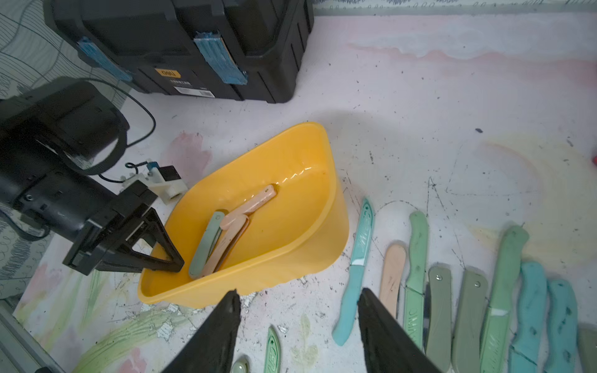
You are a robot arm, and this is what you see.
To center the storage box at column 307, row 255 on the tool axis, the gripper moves 0.009 metres to the right and 0.046 metres down.
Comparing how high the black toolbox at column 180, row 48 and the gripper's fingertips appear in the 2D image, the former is higher.
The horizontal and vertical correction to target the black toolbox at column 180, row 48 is 0.167 metres to the left and 0.115 metres up.
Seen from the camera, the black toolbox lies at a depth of 0.299 metres.
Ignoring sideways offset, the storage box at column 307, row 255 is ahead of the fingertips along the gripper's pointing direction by 0.074 metres.
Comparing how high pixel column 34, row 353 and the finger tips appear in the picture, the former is lower.
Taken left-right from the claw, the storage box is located 0.009 metres to the right.
